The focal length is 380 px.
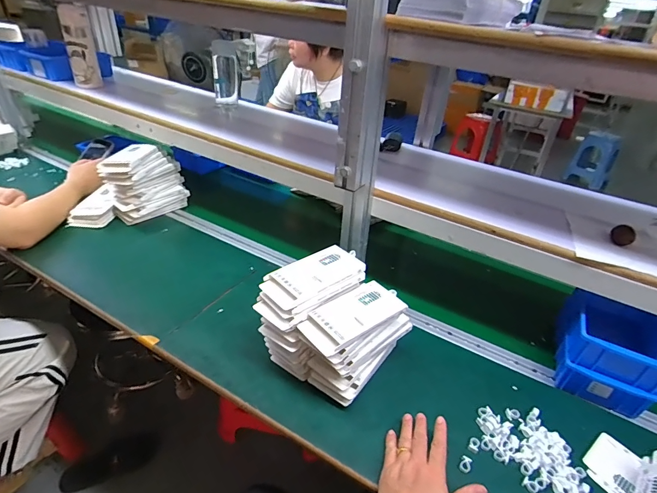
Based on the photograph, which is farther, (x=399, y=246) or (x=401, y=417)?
(x=399, y=246)

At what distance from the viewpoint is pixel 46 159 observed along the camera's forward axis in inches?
48.23

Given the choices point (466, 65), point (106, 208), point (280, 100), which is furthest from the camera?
point (280, 100)

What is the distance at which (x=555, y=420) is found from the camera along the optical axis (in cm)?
53.7

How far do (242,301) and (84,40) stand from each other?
814mm

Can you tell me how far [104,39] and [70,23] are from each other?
0.422 meters

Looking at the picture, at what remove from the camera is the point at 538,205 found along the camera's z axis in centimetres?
66.8

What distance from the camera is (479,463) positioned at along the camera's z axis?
0.492m

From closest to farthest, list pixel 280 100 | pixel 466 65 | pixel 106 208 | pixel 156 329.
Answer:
pixel 466 65
pixel 156 329
pixel 106 208
pixel 280 100

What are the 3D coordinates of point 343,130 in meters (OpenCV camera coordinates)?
(0.024, -0.175, 0.566)

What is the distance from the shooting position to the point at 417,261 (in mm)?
937

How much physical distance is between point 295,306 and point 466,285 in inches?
20.28

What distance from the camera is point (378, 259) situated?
39.29 inches

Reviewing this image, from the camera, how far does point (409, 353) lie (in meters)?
0.641

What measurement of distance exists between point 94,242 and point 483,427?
876mm

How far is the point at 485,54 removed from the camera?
0.507 metres

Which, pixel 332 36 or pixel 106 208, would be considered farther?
pixel 106 208

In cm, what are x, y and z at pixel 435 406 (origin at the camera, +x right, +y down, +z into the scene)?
(16.3, 24.3, 56.1)

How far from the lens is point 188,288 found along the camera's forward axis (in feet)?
2.514

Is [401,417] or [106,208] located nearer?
[401,417]

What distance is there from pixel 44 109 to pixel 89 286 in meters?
0.890

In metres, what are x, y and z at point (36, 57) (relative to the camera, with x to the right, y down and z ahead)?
(-0.786, -0.511, 1.052)

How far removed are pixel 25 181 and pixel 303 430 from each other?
41.52 inches
